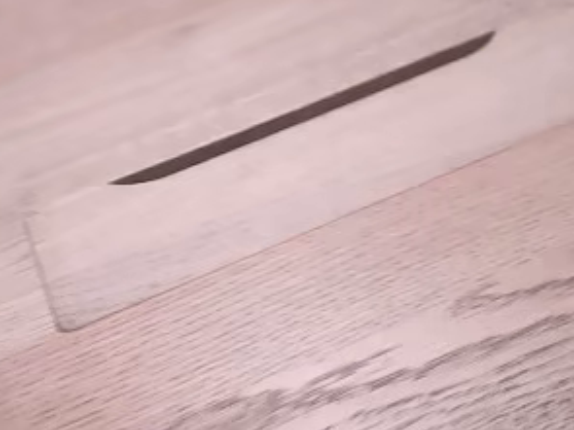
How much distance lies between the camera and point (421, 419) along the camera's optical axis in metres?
0.228

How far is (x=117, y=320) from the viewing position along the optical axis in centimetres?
27.4

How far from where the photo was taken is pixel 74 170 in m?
0.360

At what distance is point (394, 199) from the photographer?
31.3 centimetres

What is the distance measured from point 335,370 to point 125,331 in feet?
0.291

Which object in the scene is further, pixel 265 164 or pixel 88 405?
pixel 265 164

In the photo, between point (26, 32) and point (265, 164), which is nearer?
point (265, 164)

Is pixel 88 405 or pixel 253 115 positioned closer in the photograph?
pixel 88 405

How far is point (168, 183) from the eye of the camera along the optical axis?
1.118 feet

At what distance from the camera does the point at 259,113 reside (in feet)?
1.239

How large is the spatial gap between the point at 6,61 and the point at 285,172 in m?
0.251

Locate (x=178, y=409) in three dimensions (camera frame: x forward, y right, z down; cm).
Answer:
(23.8, -4.0, 7.2)

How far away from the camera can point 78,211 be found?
33.2 cm

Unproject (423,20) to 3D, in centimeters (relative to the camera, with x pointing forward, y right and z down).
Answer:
(42.8, 7.9, -11.5)

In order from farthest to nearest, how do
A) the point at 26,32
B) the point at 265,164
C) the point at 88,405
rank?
the point at 26,32 > the point at 265,164 > the point at 88,405

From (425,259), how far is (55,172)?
205mm

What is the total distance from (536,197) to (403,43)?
146 mm

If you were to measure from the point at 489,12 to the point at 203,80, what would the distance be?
170 millimetres

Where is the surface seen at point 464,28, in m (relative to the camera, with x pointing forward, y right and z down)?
(0.416, 0.099, -0.106)

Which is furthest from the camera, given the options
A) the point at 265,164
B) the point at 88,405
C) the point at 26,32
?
the point at 26,32

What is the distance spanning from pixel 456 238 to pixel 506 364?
6.5 cm

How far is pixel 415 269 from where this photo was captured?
0.280m

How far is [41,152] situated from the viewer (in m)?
0.375
